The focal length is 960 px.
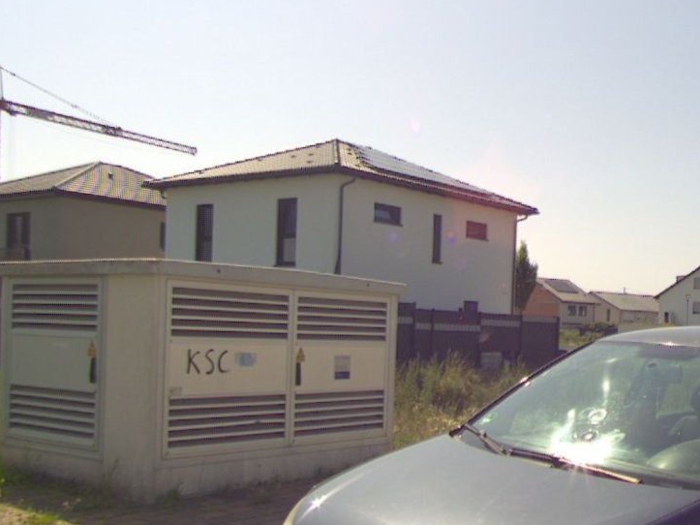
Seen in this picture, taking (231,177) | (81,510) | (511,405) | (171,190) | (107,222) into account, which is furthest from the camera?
(107,222)

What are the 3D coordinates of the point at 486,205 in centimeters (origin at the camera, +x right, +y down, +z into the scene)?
(541, -213, 3767)

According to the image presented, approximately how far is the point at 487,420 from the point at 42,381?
16.5 ft

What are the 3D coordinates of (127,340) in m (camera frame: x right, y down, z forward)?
(-1.62, 0.57, 7.40)

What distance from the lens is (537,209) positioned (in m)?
39.2

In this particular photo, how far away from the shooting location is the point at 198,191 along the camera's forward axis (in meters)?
36.3

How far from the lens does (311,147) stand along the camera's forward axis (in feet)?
119

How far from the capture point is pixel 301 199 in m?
32.6

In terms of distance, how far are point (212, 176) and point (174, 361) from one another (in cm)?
2797

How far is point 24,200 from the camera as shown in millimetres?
42442

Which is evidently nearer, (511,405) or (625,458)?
(511,405)

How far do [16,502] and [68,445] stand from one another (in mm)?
831

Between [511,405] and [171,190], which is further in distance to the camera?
[171,190]

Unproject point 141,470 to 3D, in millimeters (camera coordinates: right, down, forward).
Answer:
(-1491, 1466, 7183)

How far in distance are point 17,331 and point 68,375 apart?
2.56ft

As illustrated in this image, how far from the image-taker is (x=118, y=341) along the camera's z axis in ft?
24.6

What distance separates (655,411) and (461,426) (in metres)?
1.10

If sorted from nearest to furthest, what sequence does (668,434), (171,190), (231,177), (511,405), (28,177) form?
1. (511,405)
2. (668,434)
3. (231,177)
4. (171,190)
5. (28,177)

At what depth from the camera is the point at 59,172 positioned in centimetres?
4552

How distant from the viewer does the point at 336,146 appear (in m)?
34.5

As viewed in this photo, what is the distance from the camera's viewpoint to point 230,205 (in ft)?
115

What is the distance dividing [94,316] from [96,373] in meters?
0.46

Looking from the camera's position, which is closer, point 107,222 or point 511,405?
point 511,405
